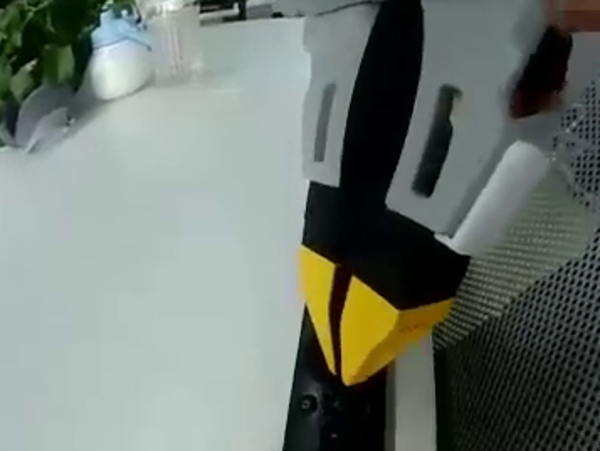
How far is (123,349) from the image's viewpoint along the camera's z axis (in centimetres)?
16.1

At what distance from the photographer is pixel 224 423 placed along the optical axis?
0.426 ft

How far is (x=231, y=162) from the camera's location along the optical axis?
0.976 ft

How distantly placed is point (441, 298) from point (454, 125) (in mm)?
51

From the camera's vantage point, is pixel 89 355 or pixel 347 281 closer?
pixel 347 281

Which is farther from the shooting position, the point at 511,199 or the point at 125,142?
the point at 125,142

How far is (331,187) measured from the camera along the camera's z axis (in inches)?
4.37

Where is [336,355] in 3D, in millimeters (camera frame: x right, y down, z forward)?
(13, 47, 123)

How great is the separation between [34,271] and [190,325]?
0.505 feet

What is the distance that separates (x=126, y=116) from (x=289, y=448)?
0.464 m

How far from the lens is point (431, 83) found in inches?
2.92

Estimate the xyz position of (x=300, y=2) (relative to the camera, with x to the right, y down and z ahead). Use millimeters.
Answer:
(-2, -70, 95)

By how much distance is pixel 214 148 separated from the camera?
0.321 metres

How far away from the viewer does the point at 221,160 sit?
301mm

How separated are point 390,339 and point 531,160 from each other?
0.065 m

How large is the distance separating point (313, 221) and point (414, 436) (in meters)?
0.095

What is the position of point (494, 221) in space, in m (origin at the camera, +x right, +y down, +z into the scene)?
(0.044, -0.003, 0.072)

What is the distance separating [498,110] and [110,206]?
0.923 ft

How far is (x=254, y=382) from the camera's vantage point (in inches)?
5.70

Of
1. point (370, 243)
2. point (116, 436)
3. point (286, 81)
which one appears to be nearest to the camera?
point (370, 243)

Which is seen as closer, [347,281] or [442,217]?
[442,217]

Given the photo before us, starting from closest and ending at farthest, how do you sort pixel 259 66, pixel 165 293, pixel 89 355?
pixel 89 355 < pixel 165 293 < pixel 259 66

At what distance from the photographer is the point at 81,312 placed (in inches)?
7.13
